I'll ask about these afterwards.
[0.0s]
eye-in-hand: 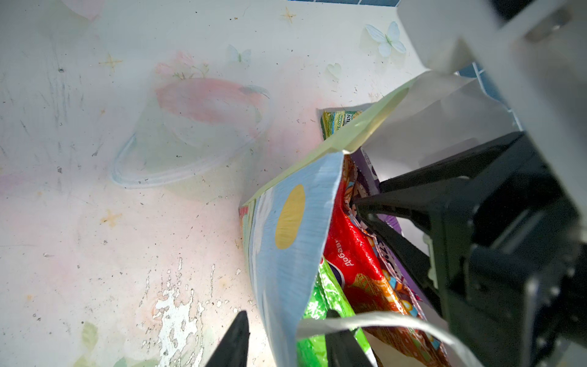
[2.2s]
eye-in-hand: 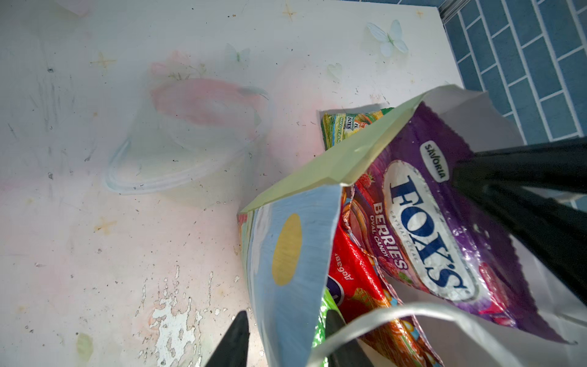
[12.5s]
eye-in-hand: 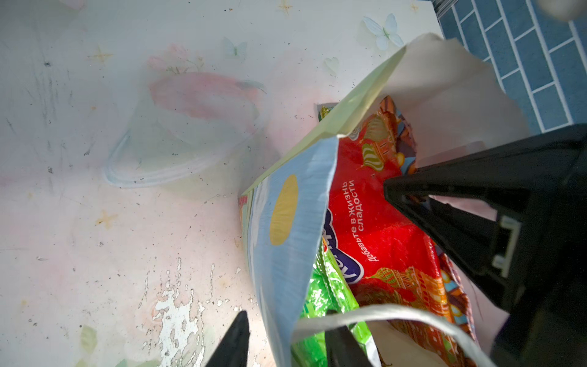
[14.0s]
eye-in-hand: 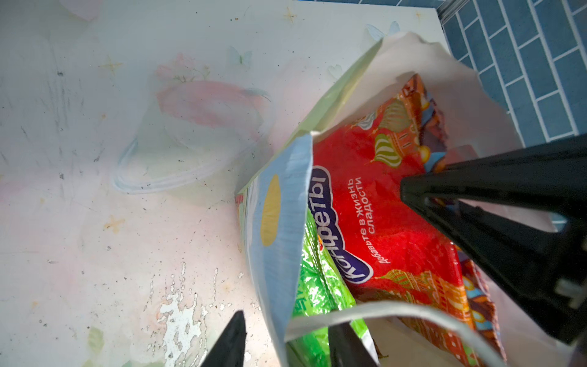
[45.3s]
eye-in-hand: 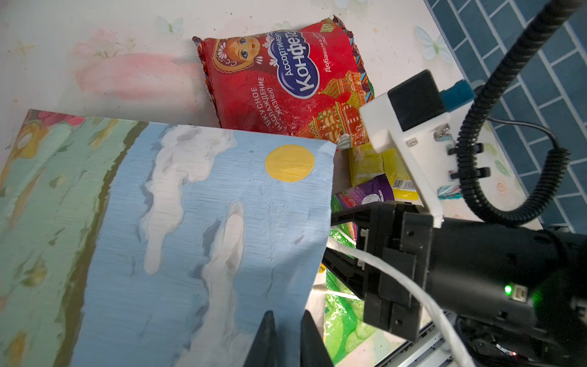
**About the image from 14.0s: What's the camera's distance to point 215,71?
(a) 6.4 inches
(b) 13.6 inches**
(b)

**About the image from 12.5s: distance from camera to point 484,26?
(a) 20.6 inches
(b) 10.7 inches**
(a)

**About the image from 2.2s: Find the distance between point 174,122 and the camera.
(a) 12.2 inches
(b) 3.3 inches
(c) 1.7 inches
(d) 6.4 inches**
(a)

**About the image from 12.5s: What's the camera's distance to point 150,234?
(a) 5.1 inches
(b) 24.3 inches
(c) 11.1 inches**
(c)

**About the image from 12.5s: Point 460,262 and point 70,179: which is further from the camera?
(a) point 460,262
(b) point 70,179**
(b)

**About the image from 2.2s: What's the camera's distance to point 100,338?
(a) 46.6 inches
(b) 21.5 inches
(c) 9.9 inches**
(c)

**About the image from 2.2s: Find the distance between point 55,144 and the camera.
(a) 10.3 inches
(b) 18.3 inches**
(a)

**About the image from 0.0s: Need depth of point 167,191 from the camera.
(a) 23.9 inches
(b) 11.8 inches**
(b)

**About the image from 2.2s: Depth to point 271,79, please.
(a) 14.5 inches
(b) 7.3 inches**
(a)

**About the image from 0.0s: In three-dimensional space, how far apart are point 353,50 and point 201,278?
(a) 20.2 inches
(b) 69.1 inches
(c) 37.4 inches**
(a)

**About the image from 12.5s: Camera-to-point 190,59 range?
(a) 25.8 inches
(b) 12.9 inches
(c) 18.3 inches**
(b)

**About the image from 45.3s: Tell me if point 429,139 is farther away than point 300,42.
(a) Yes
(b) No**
(b)

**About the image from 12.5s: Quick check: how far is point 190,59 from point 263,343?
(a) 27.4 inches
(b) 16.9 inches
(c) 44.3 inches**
(b)

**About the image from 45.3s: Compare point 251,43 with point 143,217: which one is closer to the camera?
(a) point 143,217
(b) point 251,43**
(a)

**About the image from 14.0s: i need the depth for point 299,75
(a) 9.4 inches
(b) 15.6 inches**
(b)

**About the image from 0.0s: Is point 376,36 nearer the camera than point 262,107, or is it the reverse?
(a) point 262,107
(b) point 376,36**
(a)

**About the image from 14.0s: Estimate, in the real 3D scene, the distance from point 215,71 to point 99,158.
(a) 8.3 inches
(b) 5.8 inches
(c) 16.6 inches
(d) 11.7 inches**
(a)

